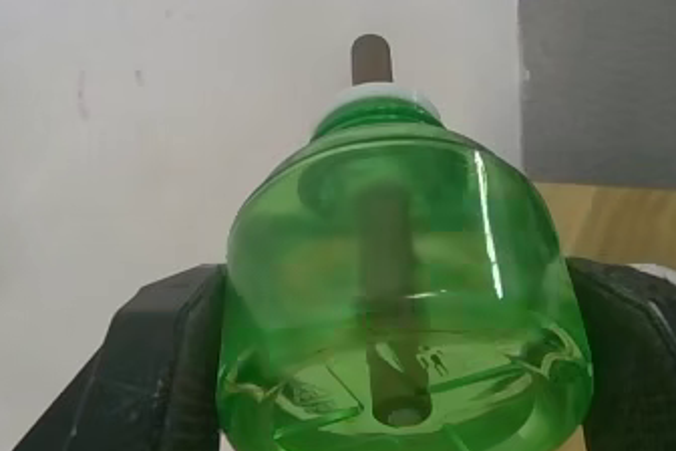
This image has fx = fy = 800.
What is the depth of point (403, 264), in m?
0.082
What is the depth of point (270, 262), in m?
0.089
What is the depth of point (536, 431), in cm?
8.9
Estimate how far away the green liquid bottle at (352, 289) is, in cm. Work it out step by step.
True size ≈ 3.8 cm
Endpoints: (228, 285), (573, 298)
Size in the image = √((573 − 228)² + (298 − 285)²) = 345 px
Distance = focal length × true size ÷ size in the image = 800 × 3.8 ÷ 345 = 8.8 cm
